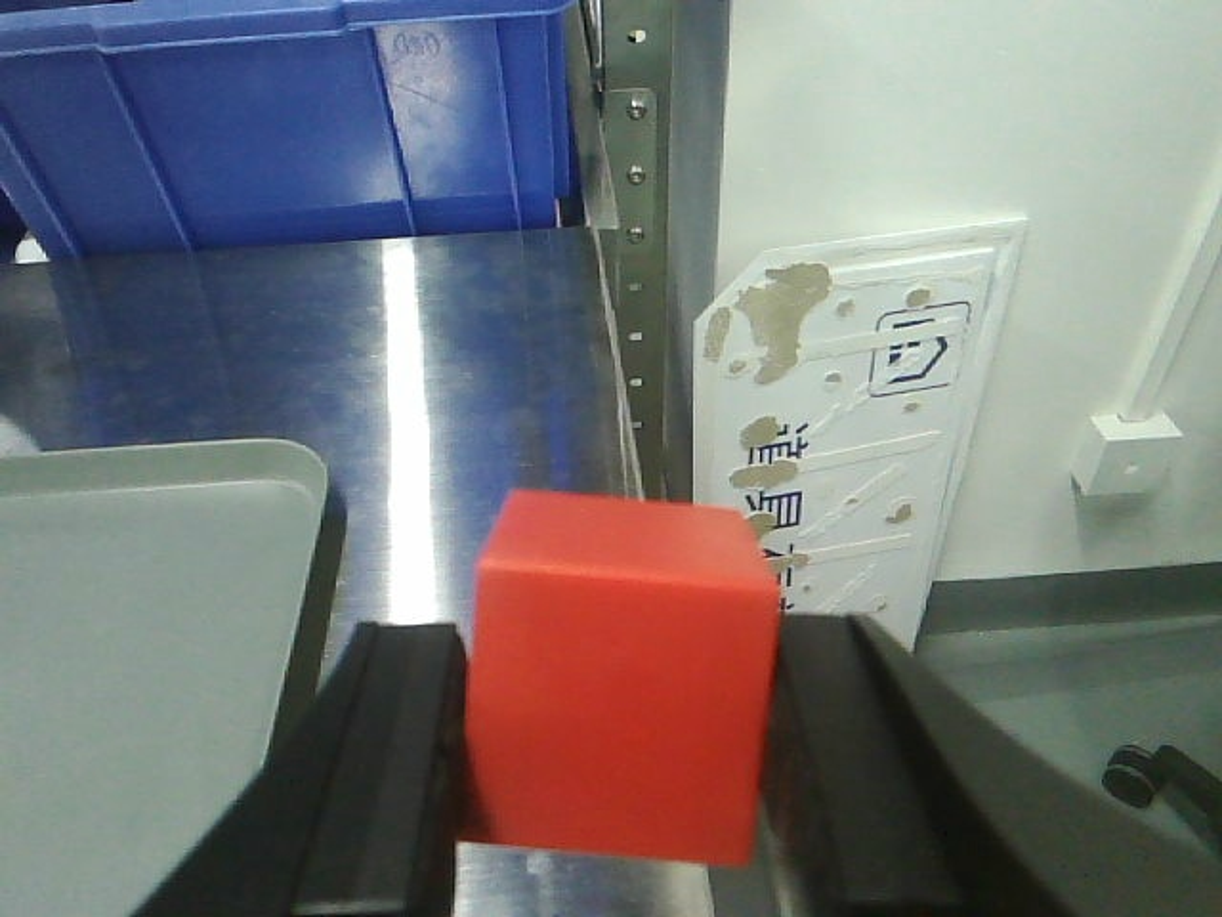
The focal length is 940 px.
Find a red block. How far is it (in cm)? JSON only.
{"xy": [625, 650], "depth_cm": 9.8}
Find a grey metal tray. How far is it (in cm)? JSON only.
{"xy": [155, 562], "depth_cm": 36.6}
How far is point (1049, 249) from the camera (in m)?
0.883
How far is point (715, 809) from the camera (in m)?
0.101
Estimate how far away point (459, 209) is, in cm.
58.3
